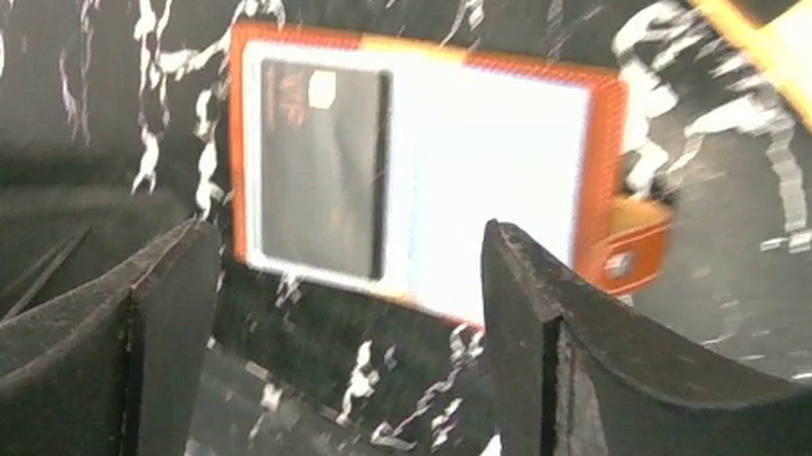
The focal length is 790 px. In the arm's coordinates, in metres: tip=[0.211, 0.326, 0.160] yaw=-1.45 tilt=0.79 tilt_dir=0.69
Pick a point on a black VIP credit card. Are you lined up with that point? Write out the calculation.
Black VIP credit card: pixel (323, 143)
Going straight down, the gripper lands at: (540, 120)
Error right in the image: about -0.084 m
Error up in the image: about -0.016 m
Image right, in the arm's axes = (cos(yaw), sin(yaw)) = (cos(-1.45), sin(-1.45)) = (0.121, -0.993)
Image up, in the arm's axes = (-sin(yaw), cos(yaw)) = (0.993, 0.121)
Move = error right * image right + error up * image up = -0.084 * (0.121, -0.993) + (-0.016) * (0.993, 0.121) = (-0.026, 0.081) m
Target = tip + move = (0.211, 0.326) + (-0.026, 0.081) = (0.185, 0.407) m
Distance to move = sqrt((-0.026)^2 + 0.081^2) = 0.085 m
Lined up (within 0.02 m)? 0.085 >= 0.02, so no
